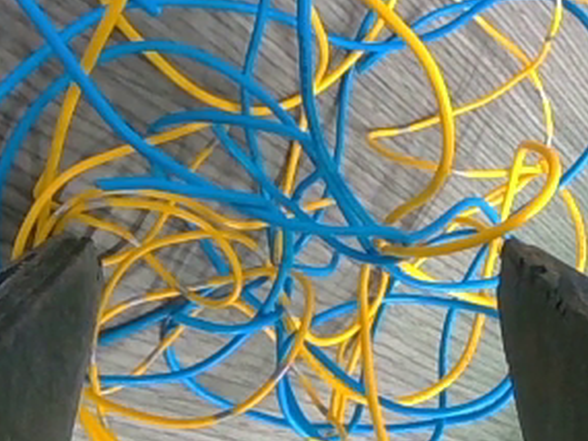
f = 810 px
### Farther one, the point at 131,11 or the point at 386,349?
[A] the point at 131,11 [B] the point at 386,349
B

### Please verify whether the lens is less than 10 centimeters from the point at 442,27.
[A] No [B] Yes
A

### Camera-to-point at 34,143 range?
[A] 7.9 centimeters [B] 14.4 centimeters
B

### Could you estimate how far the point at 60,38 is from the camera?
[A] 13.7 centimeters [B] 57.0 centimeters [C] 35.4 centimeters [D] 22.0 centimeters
A

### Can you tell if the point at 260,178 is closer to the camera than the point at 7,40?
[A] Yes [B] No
B

